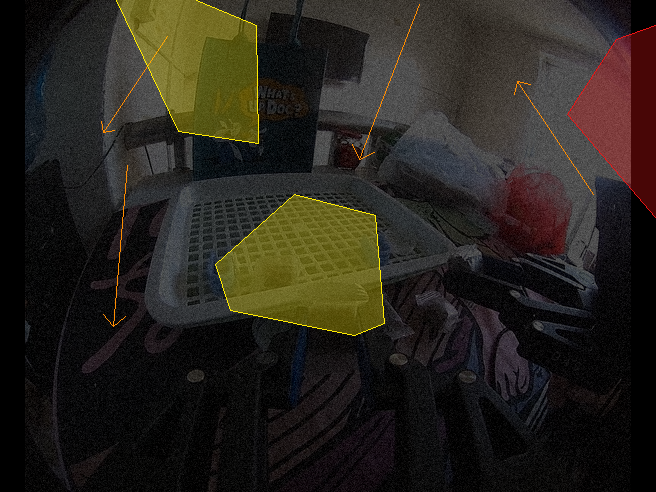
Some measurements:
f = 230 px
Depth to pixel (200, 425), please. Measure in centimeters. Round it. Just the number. 5
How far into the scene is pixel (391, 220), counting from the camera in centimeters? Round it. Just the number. 33
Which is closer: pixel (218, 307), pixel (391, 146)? pixel (218, 307)
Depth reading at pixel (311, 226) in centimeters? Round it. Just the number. 29
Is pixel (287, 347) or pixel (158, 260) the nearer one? pixel (287, 347)
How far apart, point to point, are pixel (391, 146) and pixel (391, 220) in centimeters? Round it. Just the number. 32
